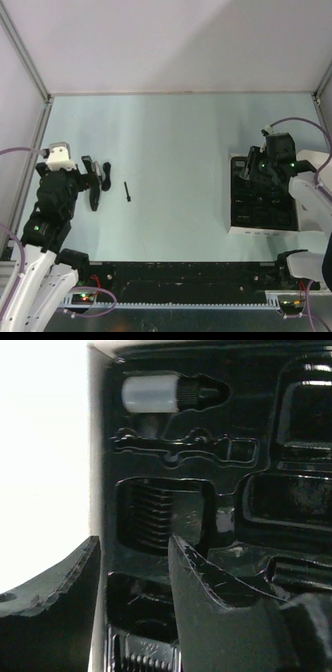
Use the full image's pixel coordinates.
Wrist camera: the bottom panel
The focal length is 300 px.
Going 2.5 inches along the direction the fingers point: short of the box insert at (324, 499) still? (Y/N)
N
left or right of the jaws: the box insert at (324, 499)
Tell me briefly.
To line up with the box insert at (324, 499), the gripper must shift right.
